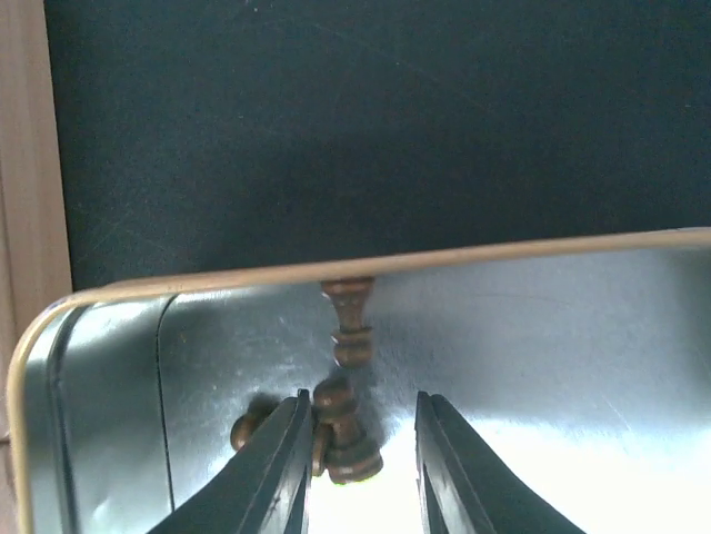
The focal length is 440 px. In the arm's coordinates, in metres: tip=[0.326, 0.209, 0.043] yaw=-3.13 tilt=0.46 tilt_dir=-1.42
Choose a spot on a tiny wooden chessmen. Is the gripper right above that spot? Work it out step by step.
Tiny wooden chessmen: pixel (353, 458)
Spot straight below the gripper: (370, 384)
Error right in the picture: about -0.003 m
Error up in the picture: about -0.017 m
Picture right, in the arm's axes = (cos(yaw), sin(yaw)) = (cos(-3.13), sin(-3.13)) = (-1.000, -0.012)
Picture up, in the arm's axes = (-sin(yaw), cos(yaw)) = (0.012, -1.000)
Move = error right * picture right + error up * picture up = -0.003 * (-1.000, -0.012) + (-0.017) * (0.012, -1.000) = (0.003, 0.017) m
New position = tip + move = (0.326, 0.209) + (0.003, 0.017) = (0.329, 0.226) m
Length of the move = sqrt(0.003^2 + 0.017^2) = 0.017 m
Lined up (within 0.02 m)? 0.017 < 0.02, so yes
